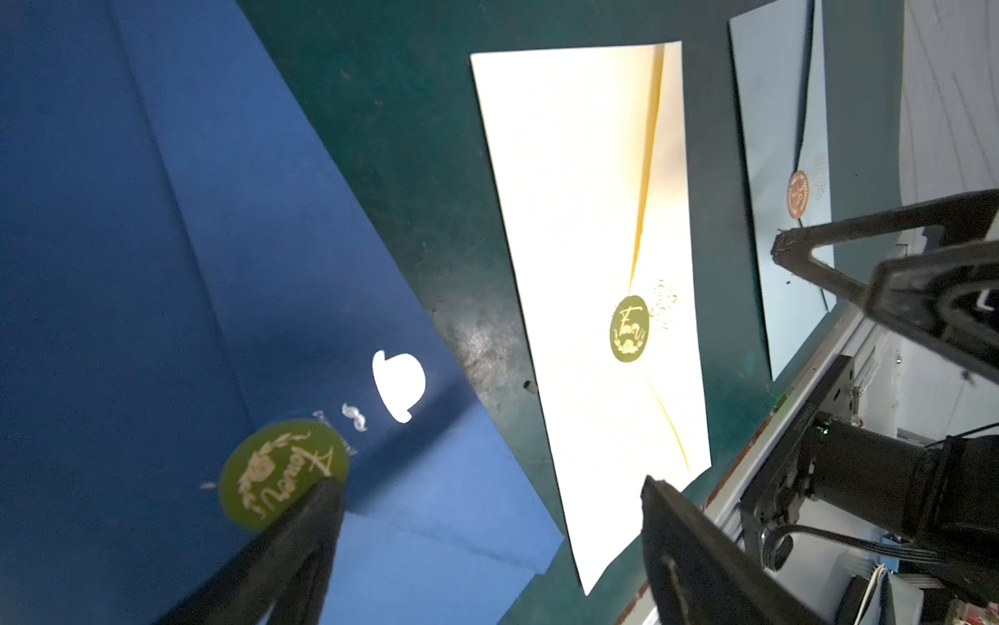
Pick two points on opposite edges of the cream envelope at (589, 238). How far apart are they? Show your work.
Real size ≈ 22.2 cm
Endpoints: (576, 49), (612, 560)
Apparent size = √((612 - 576)² + (560 - 49)²) = 512 px
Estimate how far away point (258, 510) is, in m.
0.090
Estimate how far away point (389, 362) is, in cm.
10.8
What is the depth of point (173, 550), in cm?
8.6
